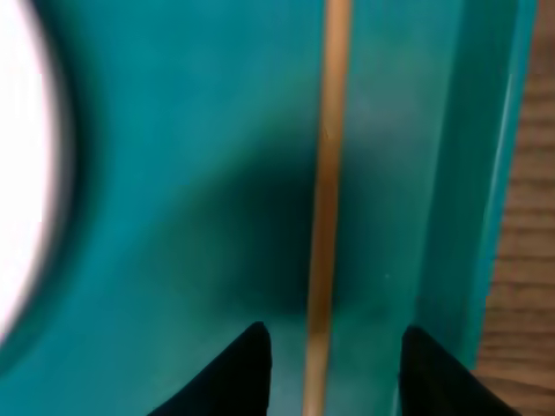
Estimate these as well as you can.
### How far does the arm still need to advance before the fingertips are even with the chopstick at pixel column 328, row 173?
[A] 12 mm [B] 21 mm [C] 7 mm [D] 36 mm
D

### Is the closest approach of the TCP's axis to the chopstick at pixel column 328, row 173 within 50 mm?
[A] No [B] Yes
B

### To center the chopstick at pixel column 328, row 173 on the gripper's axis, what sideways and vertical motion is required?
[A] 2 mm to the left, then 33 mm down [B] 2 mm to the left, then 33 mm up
B

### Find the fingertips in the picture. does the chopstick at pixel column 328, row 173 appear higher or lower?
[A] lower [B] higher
B

